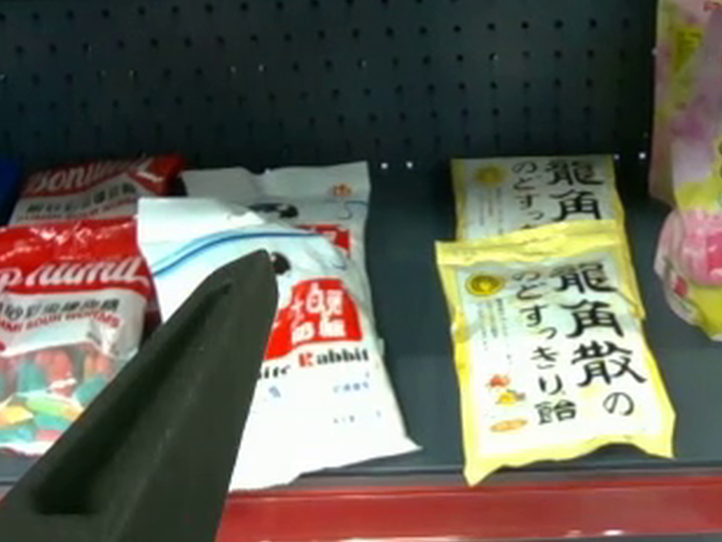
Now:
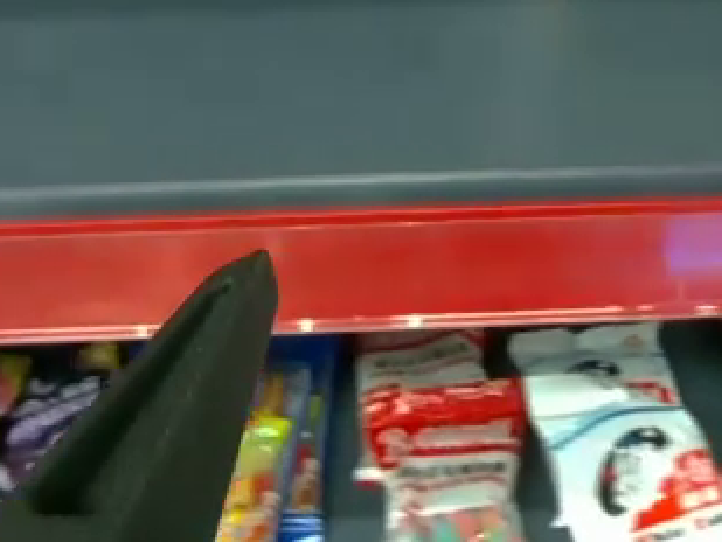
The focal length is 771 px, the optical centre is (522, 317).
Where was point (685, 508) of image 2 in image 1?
[293, 342]
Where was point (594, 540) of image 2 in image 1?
hidden
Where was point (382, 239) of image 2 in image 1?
out of view
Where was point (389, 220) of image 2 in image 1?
out of view
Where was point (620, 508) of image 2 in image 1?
hidden
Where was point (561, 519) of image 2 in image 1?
hidden
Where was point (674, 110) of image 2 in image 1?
out of view
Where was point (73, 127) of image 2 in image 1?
out of view
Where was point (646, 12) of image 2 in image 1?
out of view
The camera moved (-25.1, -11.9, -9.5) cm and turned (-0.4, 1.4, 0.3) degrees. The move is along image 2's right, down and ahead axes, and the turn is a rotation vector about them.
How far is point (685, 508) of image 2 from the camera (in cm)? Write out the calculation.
Same point in image 1: (293, 342)
Lens distortion: small
Corrected for the turn = (293, 342) rotated by (0.4, -1.4, -0.3) degrees = (273, 338)
Parallax in x = 273 − 685 = -412 px
Pixels from centre = 273 − 522 = -249 px
Depth = (focal length × move right − pixels from centre × move ahead) ÷ parallax = (771 × (-25.1) − (-249) × (-9.5)) ÷ (-412) = (-19352.1 − 2365.5) ÷ (-412) = -21717.6 ÷ (-412) = 52.7 cm
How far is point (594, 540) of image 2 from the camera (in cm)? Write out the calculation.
Same point in image 1: hidden, so can't triangulate
Depth ≈ 53.4 cm
